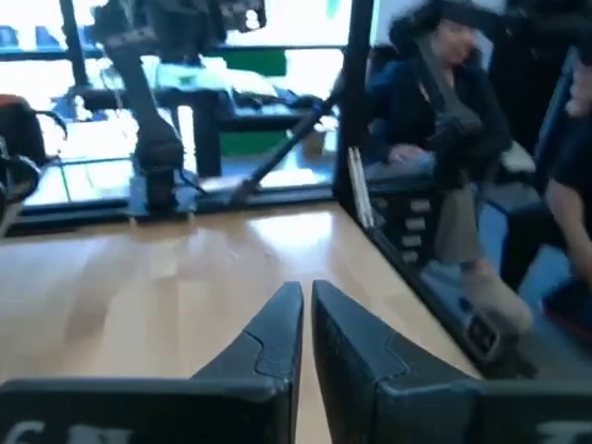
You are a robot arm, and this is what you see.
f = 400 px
Input: Is the point at (419, 137) out past 2 m from the camera?
Output: No
Input: From the camera's point of view, is the point at (299, 249) more than 1 m away?
Output: No
Input: Could you estimate how far the point at (36, 36) is from the camera in m?
Output: 2.93 m
Input: what depth is the point at (27, 53) at
(in m)
Output: 2.97 m
Input: what depth is the point at (381, 149) at
(in m)
Output: 1.61 m
Input: Next: depth of the point at (350, 292) minus depth of the point at (342, 410). (in m)
Output: 0.50 m
